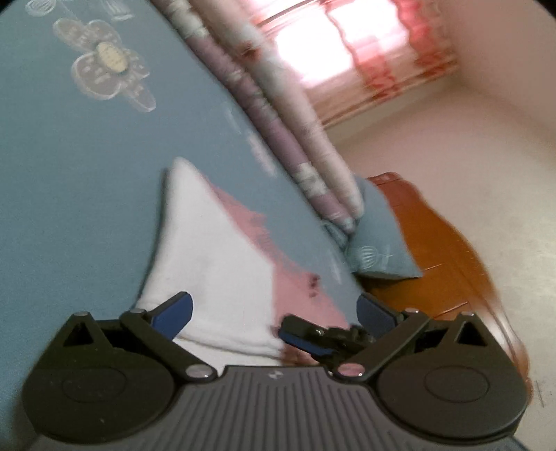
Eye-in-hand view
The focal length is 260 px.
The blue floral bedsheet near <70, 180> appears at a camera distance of 0.12 metres.
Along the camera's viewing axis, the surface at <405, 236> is 1.37 metres out.
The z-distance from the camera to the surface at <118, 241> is 0.14 metres.
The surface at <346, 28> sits 1.67 metres from the camera.
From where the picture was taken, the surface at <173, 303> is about 0.12 metres away.
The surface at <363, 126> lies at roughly 2.42 metres from the camera.
